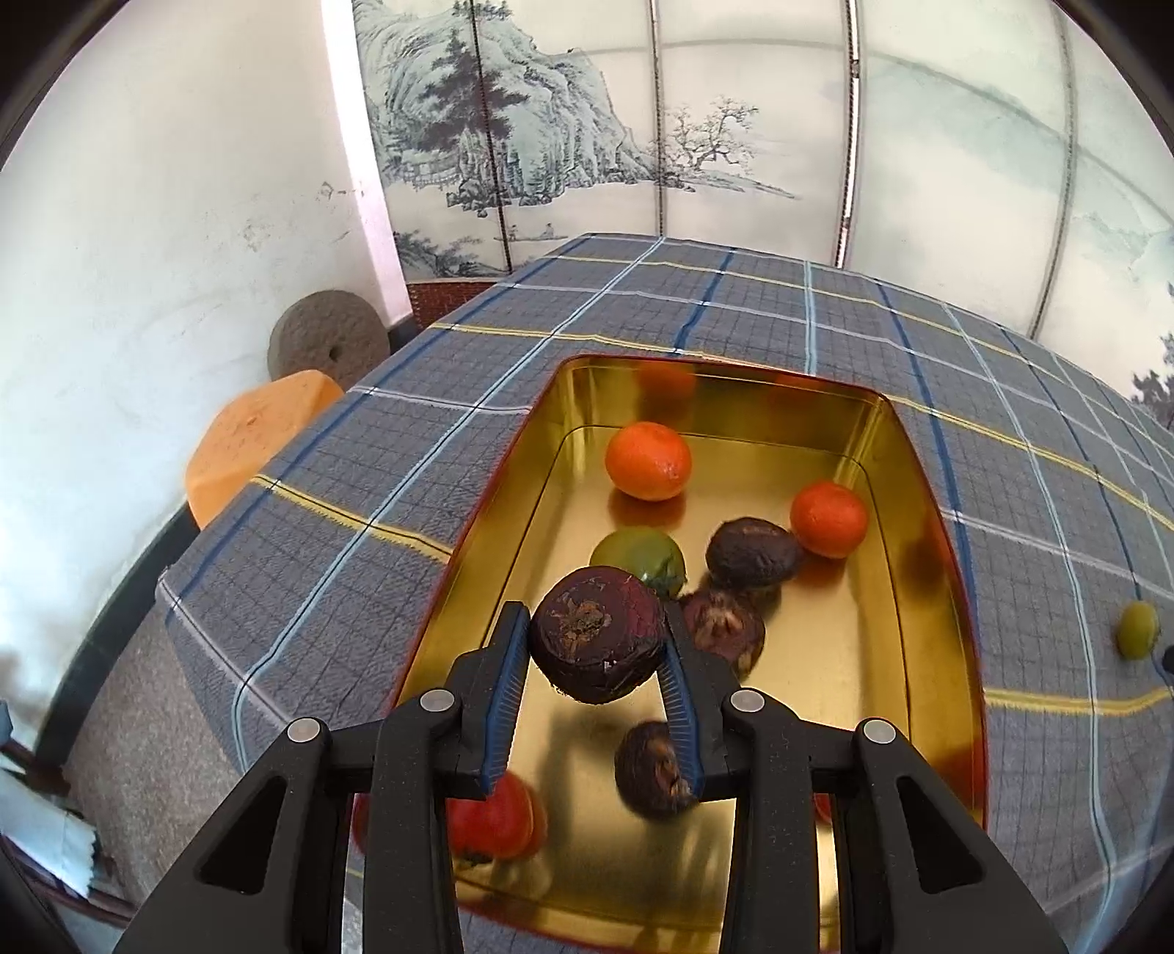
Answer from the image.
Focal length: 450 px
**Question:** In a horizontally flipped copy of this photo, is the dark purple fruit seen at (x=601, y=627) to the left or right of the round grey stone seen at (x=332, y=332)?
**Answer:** Left

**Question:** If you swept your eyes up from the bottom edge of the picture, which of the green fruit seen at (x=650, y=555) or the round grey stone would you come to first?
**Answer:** The green fruit

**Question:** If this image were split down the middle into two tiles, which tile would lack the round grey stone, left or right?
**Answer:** Right

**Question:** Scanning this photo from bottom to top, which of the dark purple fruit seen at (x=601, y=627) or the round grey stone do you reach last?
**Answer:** The round grey stone

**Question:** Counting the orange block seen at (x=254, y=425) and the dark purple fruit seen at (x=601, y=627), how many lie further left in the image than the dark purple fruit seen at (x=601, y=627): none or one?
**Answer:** One

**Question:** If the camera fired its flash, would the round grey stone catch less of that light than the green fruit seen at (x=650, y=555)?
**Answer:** Yes

